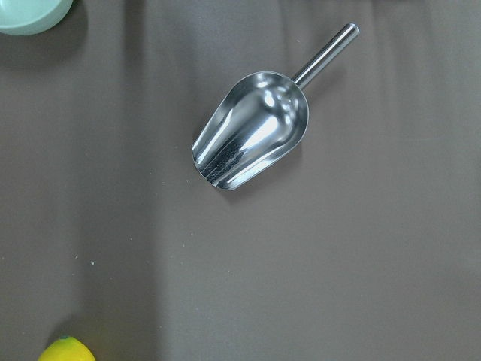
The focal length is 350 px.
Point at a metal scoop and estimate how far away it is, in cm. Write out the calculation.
Pixel: (258, 124)
Edge pixels: (204, 176), (356, 25)
Size in pixels = √((356 - 204)² + (176 - 25)²) = 214 px
Actual size ≈ 23.8 cm
Depth = focal length · actual size / size in pixels = 350 · 23.8 / 214 = 38.9 cm
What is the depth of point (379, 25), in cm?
44.5
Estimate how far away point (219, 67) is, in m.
0.43
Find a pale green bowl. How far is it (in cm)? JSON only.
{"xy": [32, 22], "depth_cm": 36.0}
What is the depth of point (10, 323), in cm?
38.6
